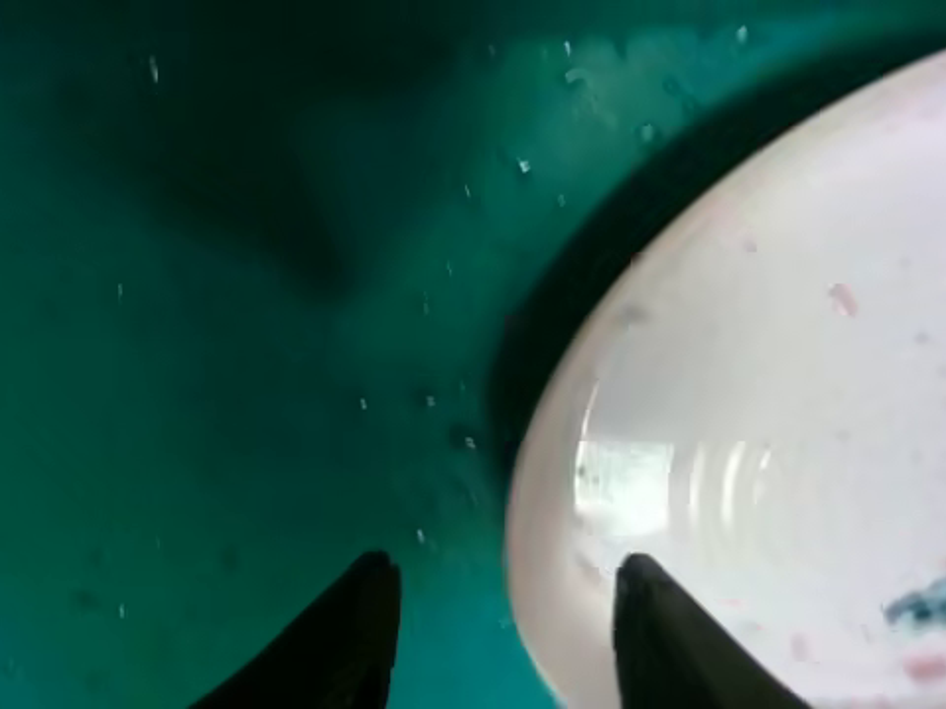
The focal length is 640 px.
- Move the end effector until it points at the tray near (170, 296) — how far in each direction, sideways and vertical, in centimeters?
- 6.2 centimeters to the left, 3.0 centimeters up
- The tray near (170, 296): how far in front of the fingers, along the direction the hand points, in centimeters?
- 4.1 centimeters
